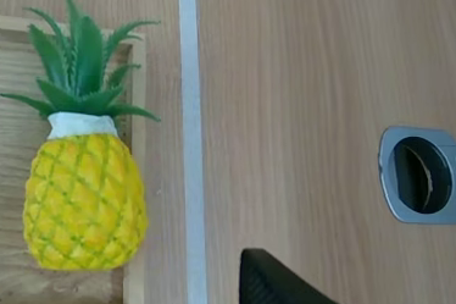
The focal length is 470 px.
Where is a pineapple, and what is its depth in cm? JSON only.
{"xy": [83, 210], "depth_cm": 19.9}
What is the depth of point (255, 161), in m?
0.30
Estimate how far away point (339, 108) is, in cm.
32.8
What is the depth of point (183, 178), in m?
0.28
